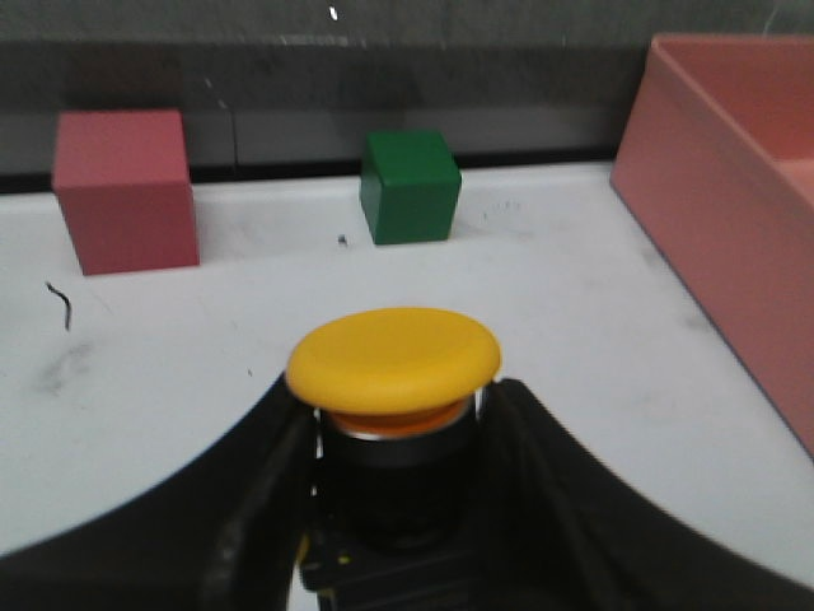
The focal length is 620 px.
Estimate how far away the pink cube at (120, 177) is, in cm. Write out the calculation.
Real size ≈ 8.3 cm
Opposite edges: (114, 112), (130, 270)
Size in pixels = √((130 - 114)² + (270 - 112)²) = 159 px
Distance = focal length × real size / size in pixels = 620 × 8.3 / 159 = 32.4 cm
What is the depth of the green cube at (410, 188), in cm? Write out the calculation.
Real size ≈ 6.7 cm
Opposite edges: (410, 131), (410, 242)
Size in pixels = 242 - 131 = 111 px
Distance = focal length × real size / size in pixels = 620 × 6.7 / 111 = 37.4 cm
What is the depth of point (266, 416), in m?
0.10
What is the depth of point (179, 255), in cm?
34.0
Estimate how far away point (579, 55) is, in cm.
39.7
